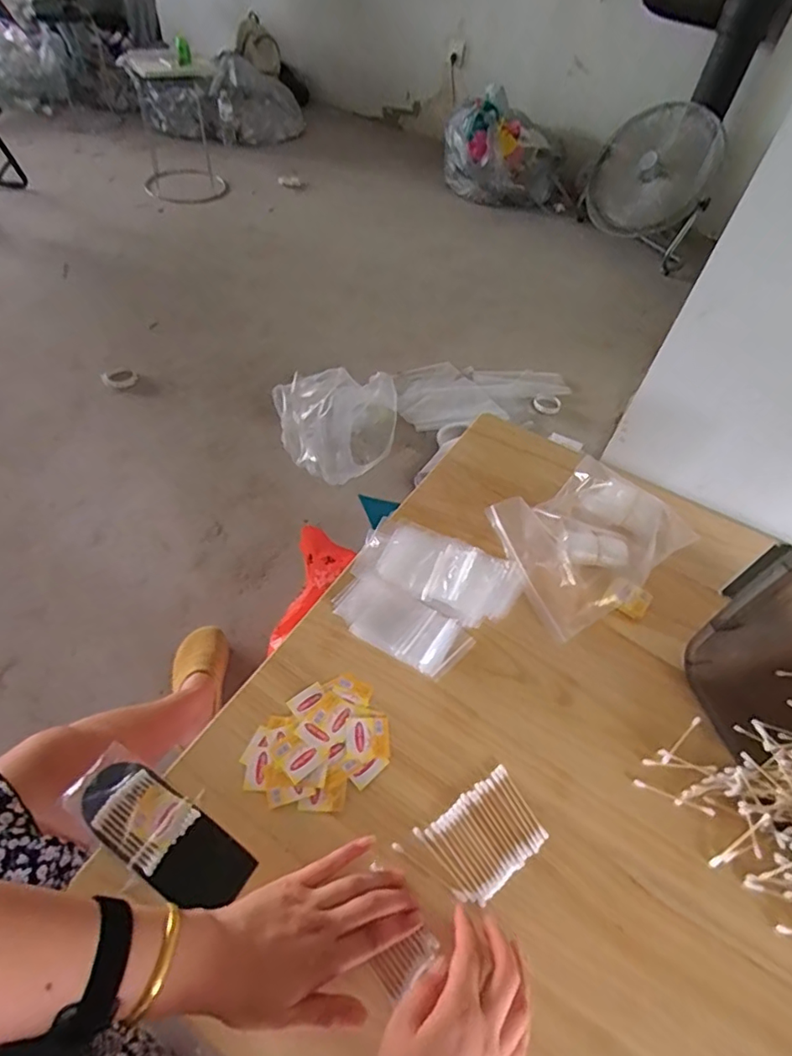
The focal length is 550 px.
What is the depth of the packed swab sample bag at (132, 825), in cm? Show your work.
Endpoints: (63, 796), (185, 901)
True span ~ 14.0 cm
Apparent span = sqrt((185 - 63)**2 + (901 - 796)**2) = 161 px
Depth = focal length * true span / apparent span = 550 * 14.0 / 161 = 47.8 cm
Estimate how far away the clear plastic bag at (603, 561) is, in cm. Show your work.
Endpoints: (526, 593), (666, 505)
True span ~ 21.2 cm
Apparent span = sqrt((666 - 526)**2 + (593 - 505)**2) = 165 px
Depth = focal length * true span / apparent span = 550 * 21.2 / 165 = 70.7 cm
